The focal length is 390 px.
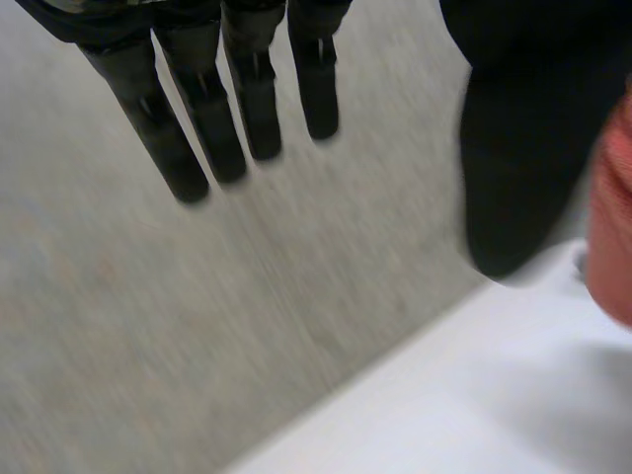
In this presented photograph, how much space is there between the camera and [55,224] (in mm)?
630

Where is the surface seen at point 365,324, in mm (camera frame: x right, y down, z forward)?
(100, 172, 795)

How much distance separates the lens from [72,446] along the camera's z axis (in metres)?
0.609

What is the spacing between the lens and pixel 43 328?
61.2cm

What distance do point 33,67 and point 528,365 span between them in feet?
2.975

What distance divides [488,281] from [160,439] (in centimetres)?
75.3

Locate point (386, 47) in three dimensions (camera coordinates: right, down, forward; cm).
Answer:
(15.8, -43.6, 87.4)

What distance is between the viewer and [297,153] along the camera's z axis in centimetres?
78.2

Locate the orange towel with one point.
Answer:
(614, 217)

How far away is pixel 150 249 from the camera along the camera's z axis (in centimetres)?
67.5

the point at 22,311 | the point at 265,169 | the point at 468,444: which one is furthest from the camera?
the point at 265,169

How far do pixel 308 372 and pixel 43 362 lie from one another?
443mm

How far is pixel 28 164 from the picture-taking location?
624 millimetres

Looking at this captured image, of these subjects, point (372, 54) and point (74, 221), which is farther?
point (372, 54)

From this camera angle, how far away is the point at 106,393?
63.1cm

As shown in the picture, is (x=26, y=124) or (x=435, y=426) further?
(x=26, y=124)

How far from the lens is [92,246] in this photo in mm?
645

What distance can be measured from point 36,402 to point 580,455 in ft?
2.405
